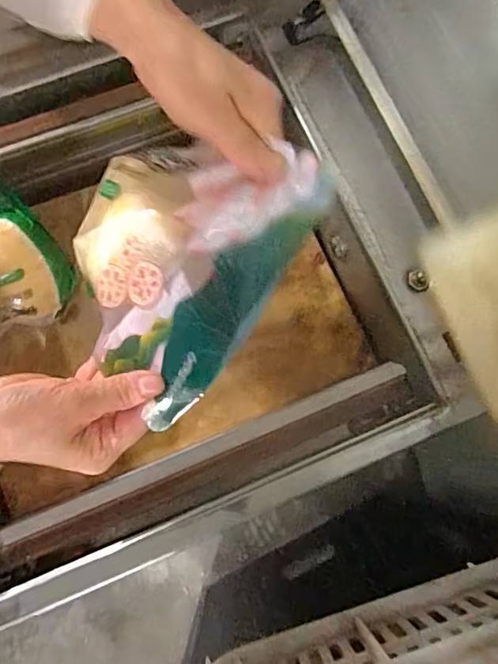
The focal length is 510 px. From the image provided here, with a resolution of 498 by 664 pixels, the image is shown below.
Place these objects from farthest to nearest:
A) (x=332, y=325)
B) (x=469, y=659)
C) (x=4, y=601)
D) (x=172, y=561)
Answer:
(x=172, y=561)
(x=332, y=325)
(x=4, y=601)
(x=469, y=659)

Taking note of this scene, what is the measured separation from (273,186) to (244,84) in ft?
0.199

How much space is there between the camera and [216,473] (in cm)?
41.6

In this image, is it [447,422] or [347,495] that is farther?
[347,495]

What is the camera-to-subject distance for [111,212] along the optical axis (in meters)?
0.377

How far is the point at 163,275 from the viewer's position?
337 mm

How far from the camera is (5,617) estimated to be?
36.5 centimetres

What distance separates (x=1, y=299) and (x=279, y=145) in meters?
0.273

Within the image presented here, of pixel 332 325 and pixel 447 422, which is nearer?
pixel 447 422

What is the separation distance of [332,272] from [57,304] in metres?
0.268

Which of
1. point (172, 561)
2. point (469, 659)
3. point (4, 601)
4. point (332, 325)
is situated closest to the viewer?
point (469, 659)

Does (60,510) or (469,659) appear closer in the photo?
(469,659)

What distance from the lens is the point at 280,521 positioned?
1003 millimetres

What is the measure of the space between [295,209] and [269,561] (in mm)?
830

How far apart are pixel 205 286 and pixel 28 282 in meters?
0.201

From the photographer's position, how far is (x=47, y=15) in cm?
30.5

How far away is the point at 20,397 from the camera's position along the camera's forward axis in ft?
1.008

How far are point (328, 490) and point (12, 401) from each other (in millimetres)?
809

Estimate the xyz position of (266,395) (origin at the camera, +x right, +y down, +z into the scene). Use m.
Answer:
(0.017, 0.062, 0.497)

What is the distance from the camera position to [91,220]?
0.399 metres

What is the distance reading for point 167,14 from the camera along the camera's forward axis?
28.8 centimetres

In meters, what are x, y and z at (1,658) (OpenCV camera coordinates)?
(-0.452, 0.597, 0.939)

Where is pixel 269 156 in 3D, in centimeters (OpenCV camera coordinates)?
(1.2, -10.6, 31.1)
